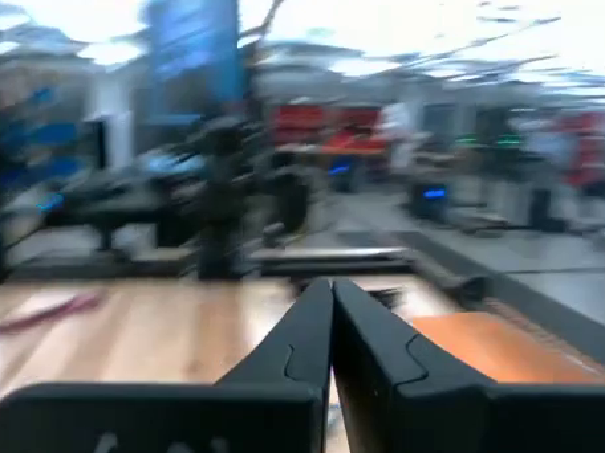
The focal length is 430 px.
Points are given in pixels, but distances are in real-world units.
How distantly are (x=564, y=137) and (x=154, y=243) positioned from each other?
14.963 feet

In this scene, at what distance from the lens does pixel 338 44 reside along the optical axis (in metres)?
4.663

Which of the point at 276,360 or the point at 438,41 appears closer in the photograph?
the point at 276,360

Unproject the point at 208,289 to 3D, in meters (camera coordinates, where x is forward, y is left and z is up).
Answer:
(0.700, 0.153, -0.103)

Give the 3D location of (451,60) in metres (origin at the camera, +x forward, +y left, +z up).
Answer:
(4.555, -1.570, 1.759)

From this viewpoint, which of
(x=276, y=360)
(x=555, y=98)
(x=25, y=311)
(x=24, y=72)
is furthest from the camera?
(x=555, y=98)

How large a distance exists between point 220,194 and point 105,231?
53.4cm

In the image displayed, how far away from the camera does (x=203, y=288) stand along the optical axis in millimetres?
705

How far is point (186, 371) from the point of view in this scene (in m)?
0.466

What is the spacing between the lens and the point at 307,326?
0.077 m

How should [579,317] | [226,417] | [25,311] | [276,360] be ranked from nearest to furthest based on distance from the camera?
1. [226,417]
2. [276,360]
3. [25,311]
4. [579,317]

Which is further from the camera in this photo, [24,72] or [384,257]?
[24,72]

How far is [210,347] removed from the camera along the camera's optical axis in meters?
0.519

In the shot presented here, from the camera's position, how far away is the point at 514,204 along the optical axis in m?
4.601

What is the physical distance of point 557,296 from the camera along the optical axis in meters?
2.950

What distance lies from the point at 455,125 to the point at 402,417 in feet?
16.491

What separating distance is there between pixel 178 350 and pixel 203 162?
0.249 meters

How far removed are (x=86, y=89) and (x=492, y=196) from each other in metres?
4.183

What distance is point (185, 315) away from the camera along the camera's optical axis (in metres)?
0.597

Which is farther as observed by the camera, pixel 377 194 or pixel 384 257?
pixel 377 194

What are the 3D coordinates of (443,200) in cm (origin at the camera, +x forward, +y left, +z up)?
(483.2, -156.6, 28.9)

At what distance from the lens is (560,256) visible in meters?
3.865

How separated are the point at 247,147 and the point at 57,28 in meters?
4.058
